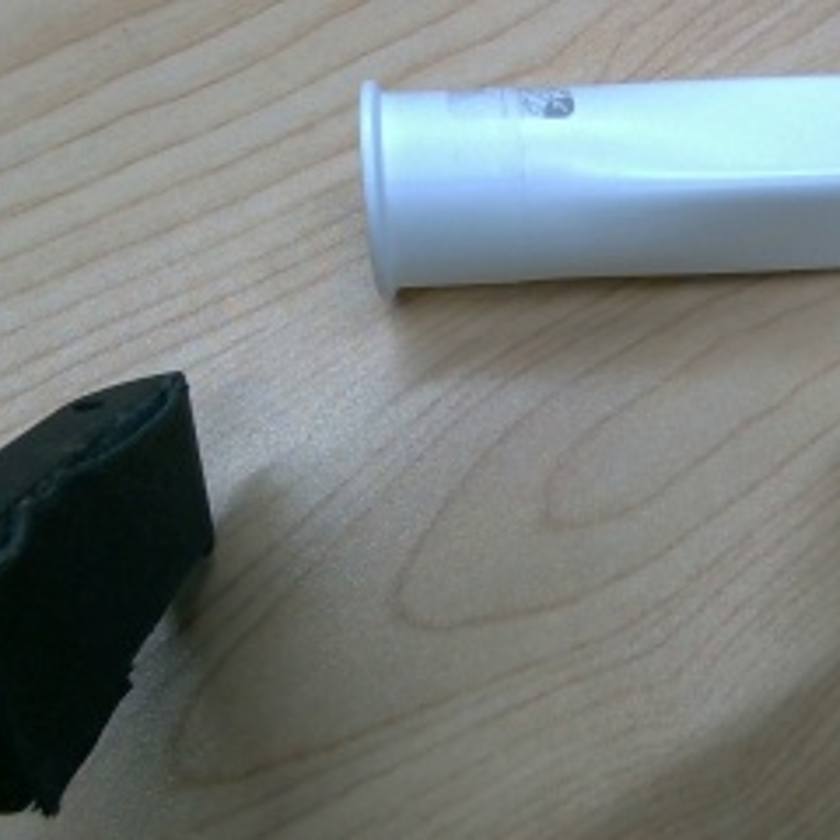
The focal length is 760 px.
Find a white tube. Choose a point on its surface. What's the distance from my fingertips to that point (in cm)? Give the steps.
Where the fingertips would meet: at (594, 463), depth ~ 11.2 cm
White tube: at (722, 173), depth ~ 8.8 cm
Forward = object depth - fingertip depth = 8.8 - 11.2 = -2.4 cm
Right of the fingertips ~ 1.3 cm
Down from the fingertips ~ -3.5 cm
Straight-line distance = sqrt(forward**2 + right**2 + down**2) = sqrt((-2.4)**2 + 1.3**2 + (-3.5)**2) = 4.4 cm
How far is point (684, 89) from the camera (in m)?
0.092
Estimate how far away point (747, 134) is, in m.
0.090
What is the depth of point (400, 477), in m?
0.095
